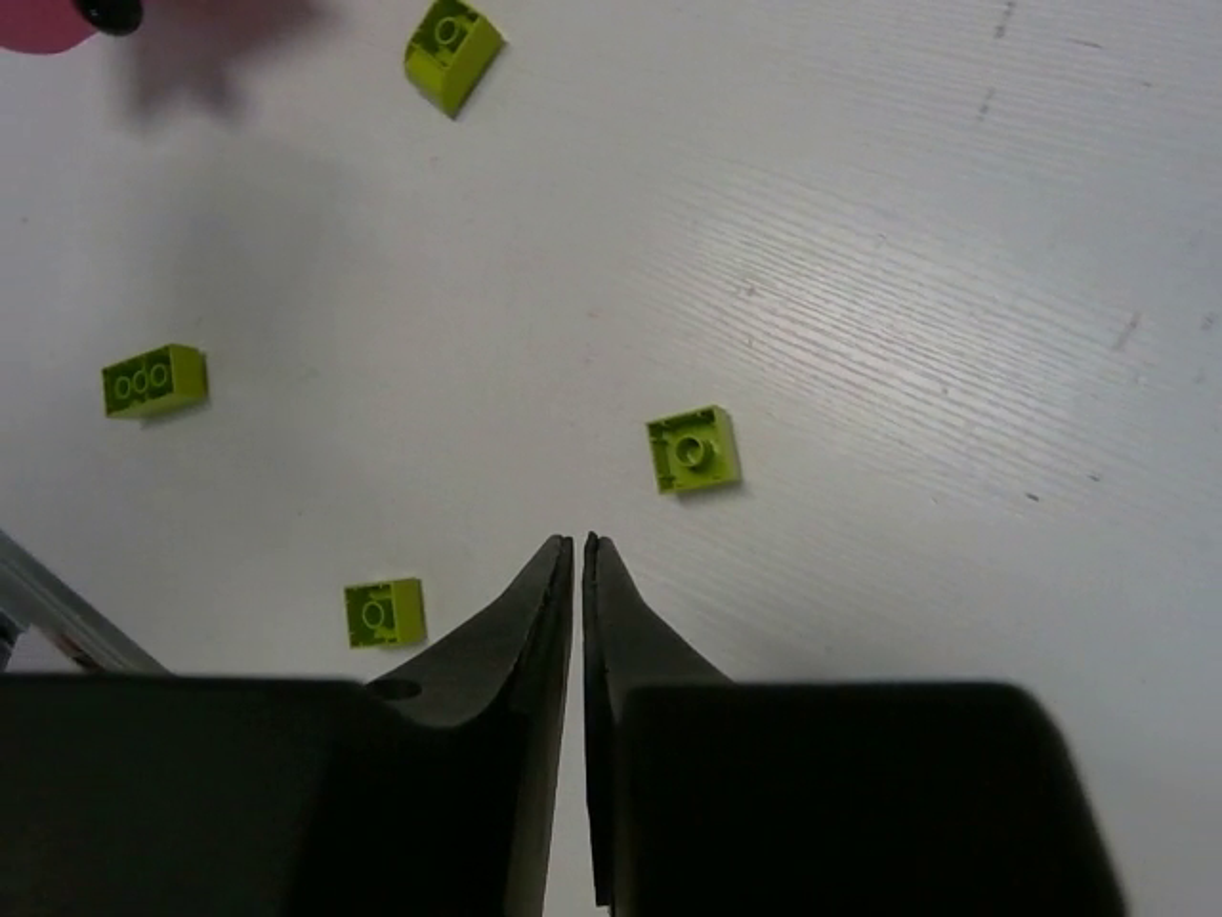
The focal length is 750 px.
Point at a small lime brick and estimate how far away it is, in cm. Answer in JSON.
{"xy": [384, 610], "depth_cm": 37.4}
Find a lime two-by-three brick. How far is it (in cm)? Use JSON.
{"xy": [163, 381], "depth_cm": 43.9}
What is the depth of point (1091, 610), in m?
0.274
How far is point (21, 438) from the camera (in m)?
0.524
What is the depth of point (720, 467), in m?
0.315
